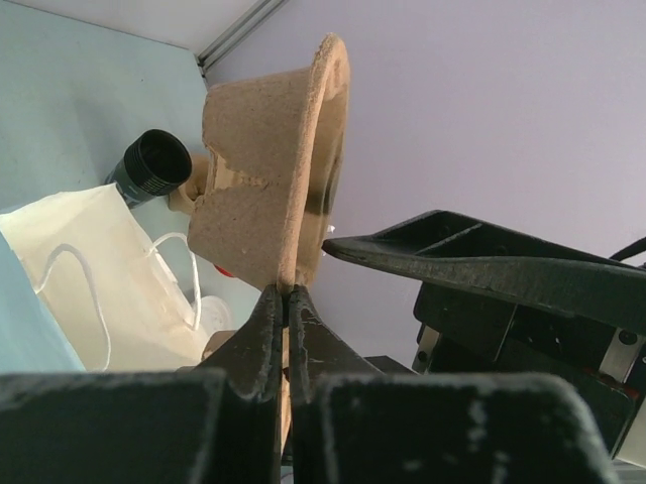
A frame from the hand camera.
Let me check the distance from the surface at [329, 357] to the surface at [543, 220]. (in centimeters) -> 73.9
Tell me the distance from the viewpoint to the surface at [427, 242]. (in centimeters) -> 20.5
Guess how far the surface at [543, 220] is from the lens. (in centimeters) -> 73.1
